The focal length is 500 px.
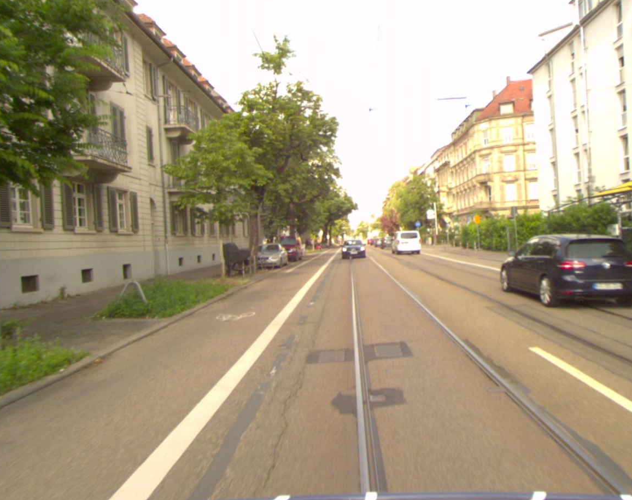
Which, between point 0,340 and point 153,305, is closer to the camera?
point 0,340

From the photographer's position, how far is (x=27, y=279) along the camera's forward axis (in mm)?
14718

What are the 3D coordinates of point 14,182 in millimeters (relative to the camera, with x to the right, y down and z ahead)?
(-5715, -1315, 10349)

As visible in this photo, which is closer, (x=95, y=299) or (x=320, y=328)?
(x=320, y=328)

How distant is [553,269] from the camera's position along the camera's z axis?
8988 millimetres

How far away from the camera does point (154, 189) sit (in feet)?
80.9

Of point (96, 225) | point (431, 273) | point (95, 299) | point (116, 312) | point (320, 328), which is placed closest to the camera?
point (320, 328)

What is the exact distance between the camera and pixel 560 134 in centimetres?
3693

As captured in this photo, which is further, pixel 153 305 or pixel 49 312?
pixel 49 312

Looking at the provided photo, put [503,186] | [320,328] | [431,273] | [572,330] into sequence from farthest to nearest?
[503,186] → [431,273] → [320,328] → [572,330]

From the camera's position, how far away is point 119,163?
20642 mm

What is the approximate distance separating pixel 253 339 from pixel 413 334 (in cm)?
283

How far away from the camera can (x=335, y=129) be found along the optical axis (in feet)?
86.5

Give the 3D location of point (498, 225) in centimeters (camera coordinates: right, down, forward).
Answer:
(1345, -180, 3488)

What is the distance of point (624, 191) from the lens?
81.4 feet

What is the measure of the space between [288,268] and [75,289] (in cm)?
1515

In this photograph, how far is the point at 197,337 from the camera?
32.0ft

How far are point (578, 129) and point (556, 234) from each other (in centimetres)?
1369

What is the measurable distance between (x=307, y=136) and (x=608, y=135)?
19764 mm

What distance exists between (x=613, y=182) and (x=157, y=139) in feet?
88.2

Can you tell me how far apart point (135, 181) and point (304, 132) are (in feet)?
25.9

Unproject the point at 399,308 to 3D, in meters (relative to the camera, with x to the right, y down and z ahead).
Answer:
(2.11, 1.40, 11.88)

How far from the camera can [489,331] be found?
27.4 ft
